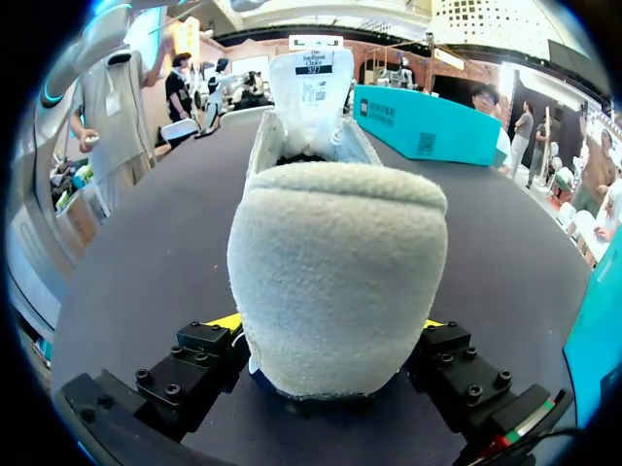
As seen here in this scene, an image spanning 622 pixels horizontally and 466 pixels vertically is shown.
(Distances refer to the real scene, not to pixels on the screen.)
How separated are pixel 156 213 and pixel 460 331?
37.2cm

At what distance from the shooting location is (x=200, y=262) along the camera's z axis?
0.170 metres

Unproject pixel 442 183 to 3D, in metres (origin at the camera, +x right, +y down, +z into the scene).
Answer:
(0.196, -0.091, 0.291)

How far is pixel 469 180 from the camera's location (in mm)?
315

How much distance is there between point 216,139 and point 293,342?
68.7cm

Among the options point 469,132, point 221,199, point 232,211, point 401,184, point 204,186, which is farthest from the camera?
point 469,132

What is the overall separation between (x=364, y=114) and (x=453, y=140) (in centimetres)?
27.1

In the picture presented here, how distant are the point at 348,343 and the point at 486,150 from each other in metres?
0.569

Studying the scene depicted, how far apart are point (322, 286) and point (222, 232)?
7.28 inches

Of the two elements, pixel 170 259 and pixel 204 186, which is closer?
pixel 170 259

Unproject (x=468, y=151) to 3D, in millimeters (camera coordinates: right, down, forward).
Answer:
(339, -204, 361)

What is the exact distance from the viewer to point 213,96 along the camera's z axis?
213.9cm

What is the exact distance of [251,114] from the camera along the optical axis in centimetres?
101.1

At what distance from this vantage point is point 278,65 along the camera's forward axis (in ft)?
0.374

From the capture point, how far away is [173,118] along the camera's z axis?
162.1 cm

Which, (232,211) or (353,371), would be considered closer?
(353,371)

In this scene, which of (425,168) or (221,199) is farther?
(425,168)

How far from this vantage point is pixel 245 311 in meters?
0.061

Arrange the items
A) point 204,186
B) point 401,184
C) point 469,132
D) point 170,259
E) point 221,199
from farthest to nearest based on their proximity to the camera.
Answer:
1. point 469,132
2. point 204,186
3. point 221,199
4. point 170,259
5. point 401,184

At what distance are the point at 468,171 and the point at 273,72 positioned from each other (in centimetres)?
42.6

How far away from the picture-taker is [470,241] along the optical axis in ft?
0.628

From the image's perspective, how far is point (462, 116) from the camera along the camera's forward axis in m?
0.298

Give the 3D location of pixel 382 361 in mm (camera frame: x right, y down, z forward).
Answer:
(21, 45, 63)
